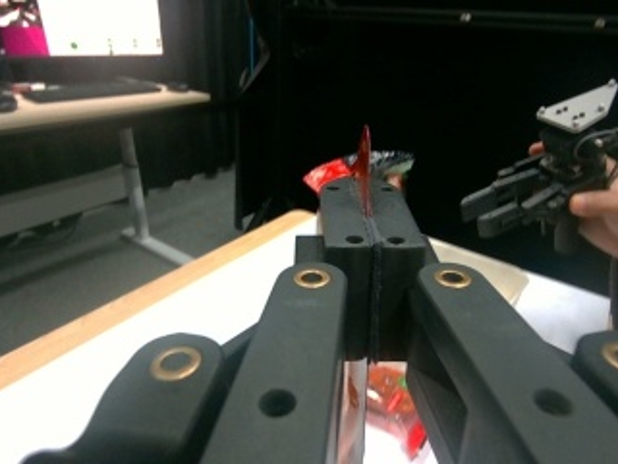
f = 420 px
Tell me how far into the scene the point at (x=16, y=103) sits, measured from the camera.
about 1256 mm

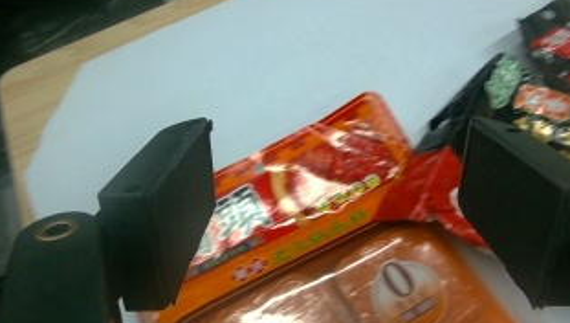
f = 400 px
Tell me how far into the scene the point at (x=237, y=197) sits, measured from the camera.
about 254 mm

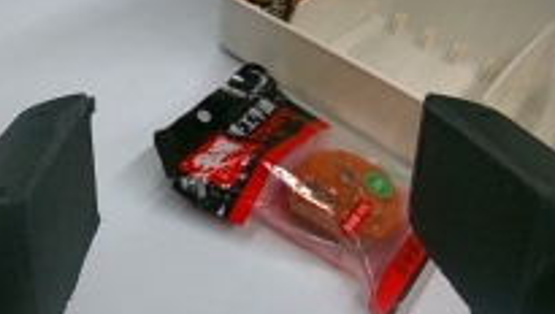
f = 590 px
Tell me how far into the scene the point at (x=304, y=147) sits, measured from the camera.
about 334 mm

